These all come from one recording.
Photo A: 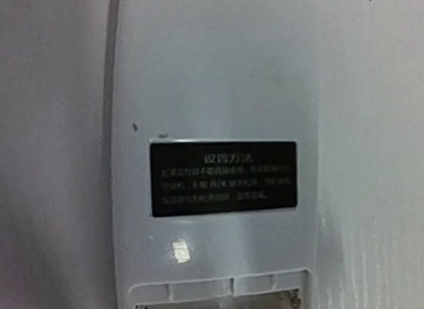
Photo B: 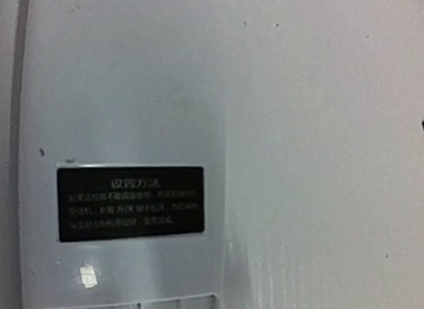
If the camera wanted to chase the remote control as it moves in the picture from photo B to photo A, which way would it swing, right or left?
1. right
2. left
1
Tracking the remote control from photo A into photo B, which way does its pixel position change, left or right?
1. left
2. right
1
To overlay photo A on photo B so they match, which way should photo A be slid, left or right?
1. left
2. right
1
